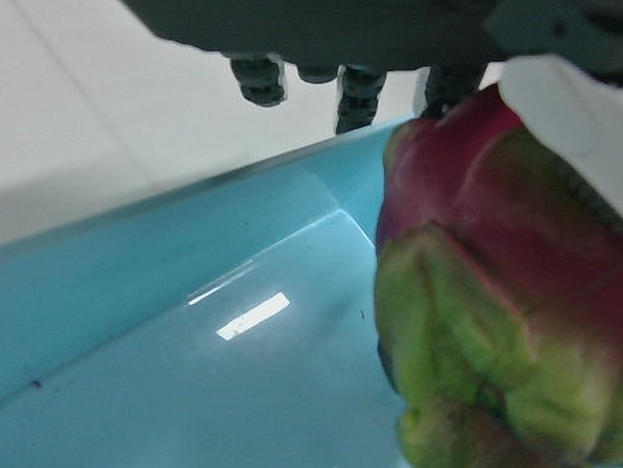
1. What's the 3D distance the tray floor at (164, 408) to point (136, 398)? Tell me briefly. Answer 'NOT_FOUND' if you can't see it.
I'd say 1.2 cm.
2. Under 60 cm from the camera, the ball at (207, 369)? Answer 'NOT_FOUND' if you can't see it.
NOT_FOUND
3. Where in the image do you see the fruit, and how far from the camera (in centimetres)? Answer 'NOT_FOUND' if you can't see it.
(509, 322), 9.5 cm
